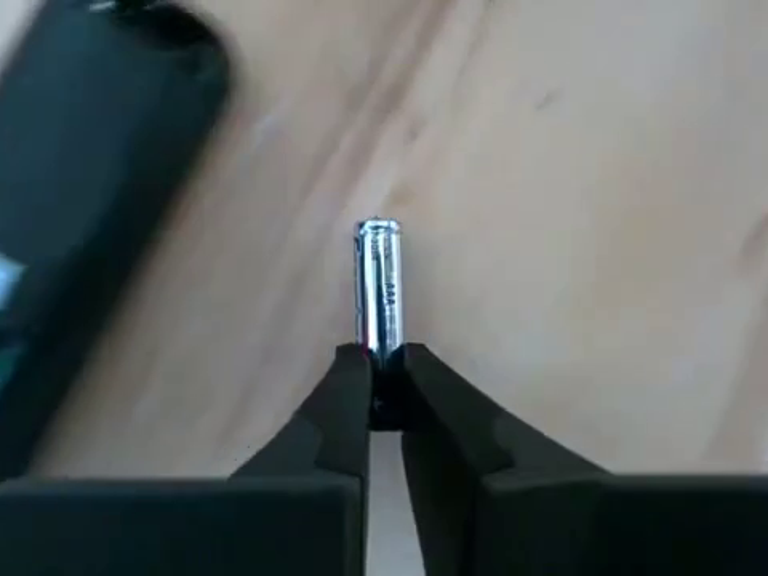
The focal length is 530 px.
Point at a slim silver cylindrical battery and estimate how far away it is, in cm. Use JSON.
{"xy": [380, 282], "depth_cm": 10.2}
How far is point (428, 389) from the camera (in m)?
0.083
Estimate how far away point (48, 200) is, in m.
0.090
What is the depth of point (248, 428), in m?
0.102
